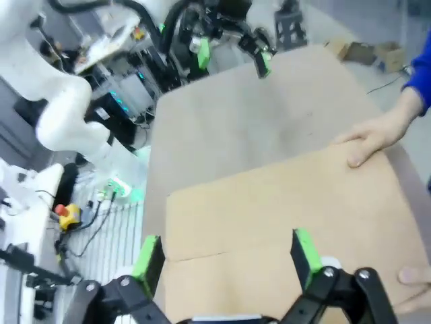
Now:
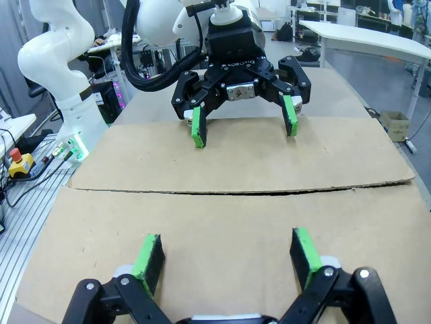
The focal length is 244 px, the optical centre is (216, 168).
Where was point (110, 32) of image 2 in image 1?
[86, 40]
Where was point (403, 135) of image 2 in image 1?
[401, 63]
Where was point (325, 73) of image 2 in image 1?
[318, 51]
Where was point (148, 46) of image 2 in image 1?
[133, 49]
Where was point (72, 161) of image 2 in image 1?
[118, 199]
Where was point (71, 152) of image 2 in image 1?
[115, 192]
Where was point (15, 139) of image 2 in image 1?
[53, 194]
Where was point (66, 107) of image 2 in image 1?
[98, 158]
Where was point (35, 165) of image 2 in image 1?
[82, 211]
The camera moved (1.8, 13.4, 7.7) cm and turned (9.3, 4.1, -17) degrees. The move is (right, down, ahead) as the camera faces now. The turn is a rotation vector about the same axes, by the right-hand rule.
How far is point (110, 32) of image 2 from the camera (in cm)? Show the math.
Same point in image 1: (86, 40)
Lens distortion: too large to triangulate
Depth ~ 336.2 cm
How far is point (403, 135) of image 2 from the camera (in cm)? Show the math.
Same point in image 1: (401, 63)
Lens distortion: too large to triangulate
Depth ~ 161.8 cm
